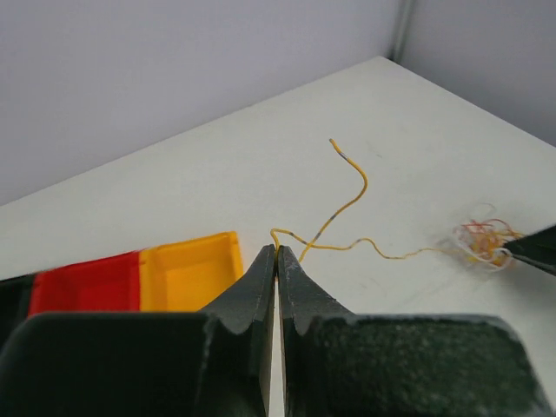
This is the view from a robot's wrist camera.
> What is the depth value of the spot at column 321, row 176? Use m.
0.602
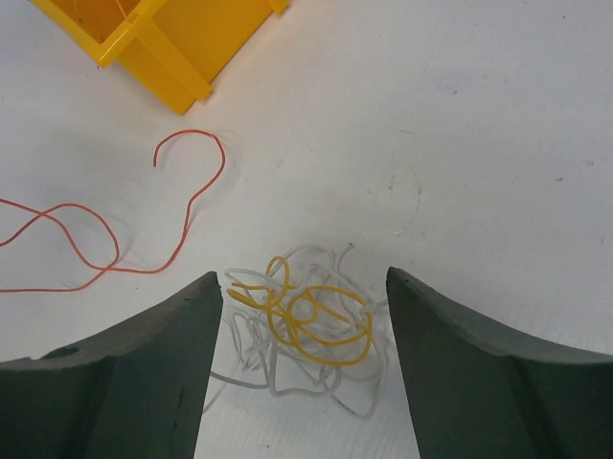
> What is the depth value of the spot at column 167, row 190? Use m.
0.278
